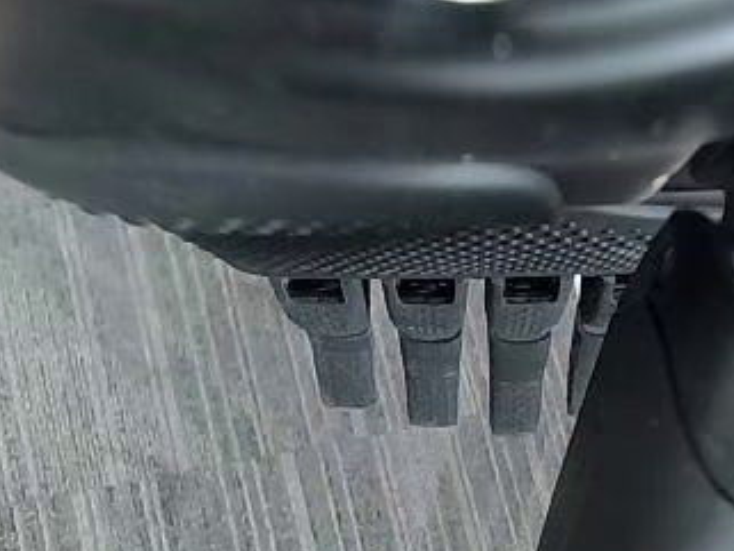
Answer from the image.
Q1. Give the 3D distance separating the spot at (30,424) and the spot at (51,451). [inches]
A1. 1.0 inches

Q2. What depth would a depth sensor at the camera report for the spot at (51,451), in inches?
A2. 21.9 inches

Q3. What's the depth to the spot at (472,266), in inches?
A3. 3.6 inches

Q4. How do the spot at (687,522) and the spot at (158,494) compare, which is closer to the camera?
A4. the spot at (687,522)

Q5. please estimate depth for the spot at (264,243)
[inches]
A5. 3.5 inches

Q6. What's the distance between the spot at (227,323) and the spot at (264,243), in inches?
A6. 20.9 inches

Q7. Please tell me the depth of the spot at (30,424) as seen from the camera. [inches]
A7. 22.1 inches

